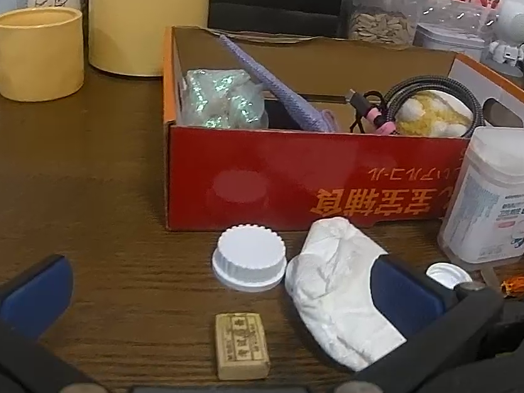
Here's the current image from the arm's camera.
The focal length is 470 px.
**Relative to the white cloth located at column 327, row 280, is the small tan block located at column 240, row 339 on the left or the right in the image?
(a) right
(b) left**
(b) left

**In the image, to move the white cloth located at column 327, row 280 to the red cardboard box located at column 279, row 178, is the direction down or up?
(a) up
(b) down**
(a) up

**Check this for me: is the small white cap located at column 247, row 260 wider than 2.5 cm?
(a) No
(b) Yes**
(b) Yes

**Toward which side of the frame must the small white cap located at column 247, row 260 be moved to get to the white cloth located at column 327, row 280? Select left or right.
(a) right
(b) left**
(a) right

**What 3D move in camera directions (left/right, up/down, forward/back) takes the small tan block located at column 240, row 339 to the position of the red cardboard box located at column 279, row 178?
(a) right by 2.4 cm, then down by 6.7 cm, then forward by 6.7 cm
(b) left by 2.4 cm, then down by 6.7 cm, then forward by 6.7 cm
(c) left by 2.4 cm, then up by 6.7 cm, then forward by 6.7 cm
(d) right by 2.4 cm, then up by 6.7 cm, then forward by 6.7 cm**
(d) right by 2.4 cm, then up by 6.7 cm, then forward by 6.7 cm

